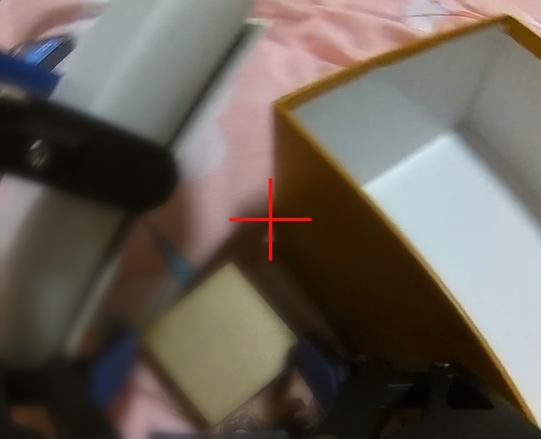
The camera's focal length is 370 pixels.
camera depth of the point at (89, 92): 8.6 cm
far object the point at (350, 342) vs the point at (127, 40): the point at (350, 342)
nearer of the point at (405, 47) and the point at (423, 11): the point at (405, 47)
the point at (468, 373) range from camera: 8.5 cm
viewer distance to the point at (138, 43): 8.1 cm
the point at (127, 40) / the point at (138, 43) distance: 0.5 cm
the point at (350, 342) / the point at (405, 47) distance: 16.3 cm
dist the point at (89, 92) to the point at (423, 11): 38.3 cm
